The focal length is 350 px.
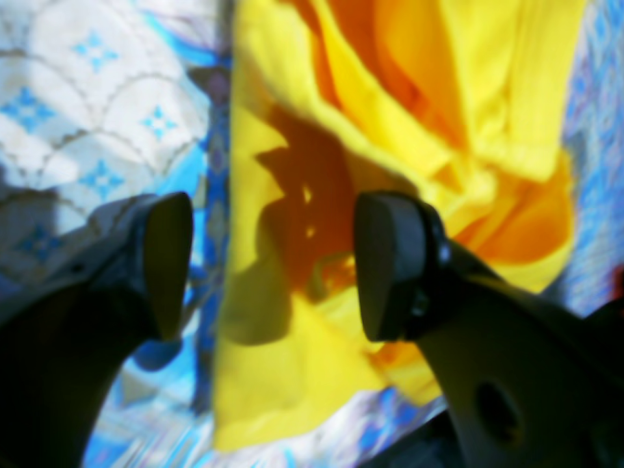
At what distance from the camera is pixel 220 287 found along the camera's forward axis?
14.0 centimetres

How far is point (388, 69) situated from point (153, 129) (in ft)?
0.297

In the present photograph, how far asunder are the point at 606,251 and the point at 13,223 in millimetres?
643

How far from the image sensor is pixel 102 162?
0.367 ft

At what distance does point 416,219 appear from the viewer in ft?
0.272

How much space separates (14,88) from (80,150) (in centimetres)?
2.3

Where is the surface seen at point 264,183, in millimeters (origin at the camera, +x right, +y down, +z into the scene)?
(-18, -18, 128)

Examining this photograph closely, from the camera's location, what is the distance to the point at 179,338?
13.8 cm

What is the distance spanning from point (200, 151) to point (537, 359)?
11.9 cm

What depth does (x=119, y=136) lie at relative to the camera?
11.4 cm

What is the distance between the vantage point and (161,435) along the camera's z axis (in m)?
0.143

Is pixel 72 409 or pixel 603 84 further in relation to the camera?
pixel 603 84

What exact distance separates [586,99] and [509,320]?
421 millimetres

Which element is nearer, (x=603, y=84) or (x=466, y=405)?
(x=466, y=405)

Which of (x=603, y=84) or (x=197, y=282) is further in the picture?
(x=603, y=84)

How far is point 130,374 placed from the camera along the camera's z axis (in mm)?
130

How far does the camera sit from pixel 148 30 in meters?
0.114

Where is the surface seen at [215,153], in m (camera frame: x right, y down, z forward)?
(-0.037, -0.031, 0.133)

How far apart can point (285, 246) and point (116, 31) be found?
91 mm

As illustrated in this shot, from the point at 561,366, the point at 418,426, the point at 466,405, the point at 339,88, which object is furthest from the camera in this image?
the point at 418,426

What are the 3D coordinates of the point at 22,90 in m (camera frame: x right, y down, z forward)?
(-0.084, -0.042, 0.096)

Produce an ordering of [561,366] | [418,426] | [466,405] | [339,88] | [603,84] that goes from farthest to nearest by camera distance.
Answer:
[603,84], [418,426], [339,88], [466,405], [561,366]

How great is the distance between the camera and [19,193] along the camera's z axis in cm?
9.9
